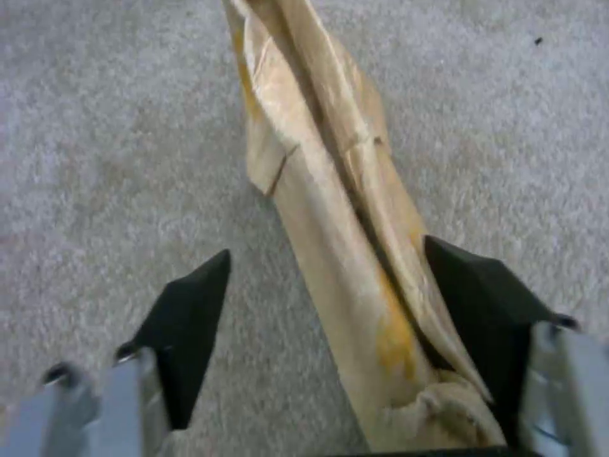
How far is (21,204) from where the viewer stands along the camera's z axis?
0.527 feet

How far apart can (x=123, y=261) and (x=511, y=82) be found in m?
0.26

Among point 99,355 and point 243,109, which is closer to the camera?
point 99,355

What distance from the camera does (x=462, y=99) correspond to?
211 millimetres

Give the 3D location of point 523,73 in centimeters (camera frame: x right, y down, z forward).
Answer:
(15.9, -8.2, 22.6)

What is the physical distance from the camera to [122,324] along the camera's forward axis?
5.50 inches

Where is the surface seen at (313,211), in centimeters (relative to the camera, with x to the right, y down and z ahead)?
(0.4, -0.4, 13.8)

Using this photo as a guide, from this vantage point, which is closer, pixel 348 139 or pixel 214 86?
pixel 348 139

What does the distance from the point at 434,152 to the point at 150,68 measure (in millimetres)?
187

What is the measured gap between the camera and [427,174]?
0.18 metres

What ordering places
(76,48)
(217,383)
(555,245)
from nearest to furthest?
(217,383)
(555,245)
(76,48)

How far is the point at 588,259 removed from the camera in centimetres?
16.7

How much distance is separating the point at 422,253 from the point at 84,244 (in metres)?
0.16

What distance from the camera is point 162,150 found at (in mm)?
180

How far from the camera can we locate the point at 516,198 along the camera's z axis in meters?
0.18

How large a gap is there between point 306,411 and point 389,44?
19.8 centimetres

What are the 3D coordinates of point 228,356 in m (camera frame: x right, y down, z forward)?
(-0.033, 0.043, 0.137)

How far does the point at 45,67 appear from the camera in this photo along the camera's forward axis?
20.0cm

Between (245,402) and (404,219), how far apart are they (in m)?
0.09

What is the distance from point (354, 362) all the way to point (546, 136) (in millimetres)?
178

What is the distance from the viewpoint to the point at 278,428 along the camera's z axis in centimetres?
12.7

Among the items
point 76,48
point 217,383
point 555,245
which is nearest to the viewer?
point 217,383

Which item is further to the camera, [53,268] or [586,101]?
[586,101]
